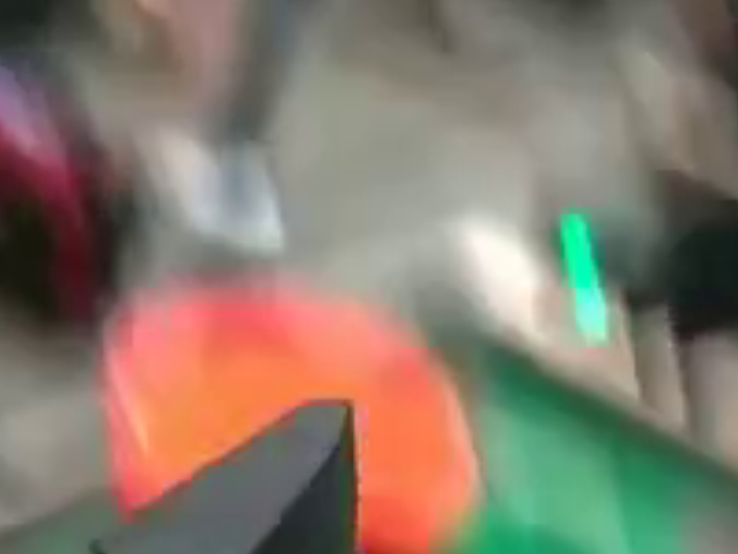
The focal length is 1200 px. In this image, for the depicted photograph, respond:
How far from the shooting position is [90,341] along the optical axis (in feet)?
7.646

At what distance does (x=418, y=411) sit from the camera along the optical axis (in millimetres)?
549

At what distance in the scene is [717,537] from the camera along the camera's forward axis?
729 millimetres

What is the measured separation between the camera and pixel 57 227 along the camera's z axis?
226.8 centimetres

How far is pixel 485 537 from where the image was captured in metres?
0.668

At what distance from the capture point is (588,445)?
79.2 cm

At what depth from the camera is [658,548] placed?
70.0 centimetres

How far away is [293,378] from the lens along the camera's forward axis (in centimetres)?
56.5

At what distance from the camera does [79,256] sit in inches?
88.59
